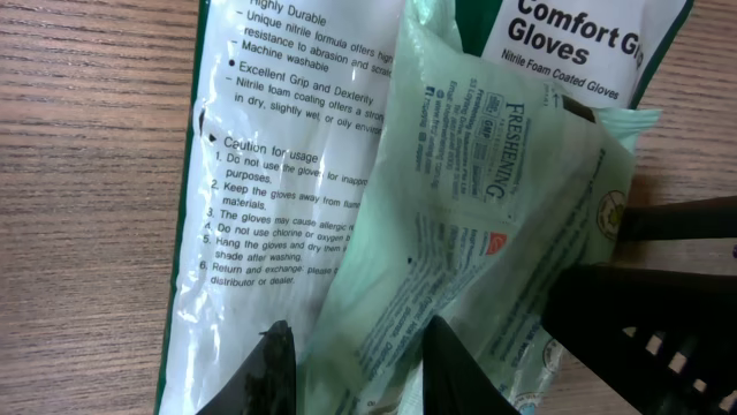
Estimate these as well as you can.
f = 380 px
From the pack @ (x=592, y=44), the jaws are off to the left as seen in the photo.
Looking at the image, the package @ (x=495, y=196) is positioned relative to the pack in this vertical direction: down.
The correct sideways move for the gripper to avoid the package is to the left.
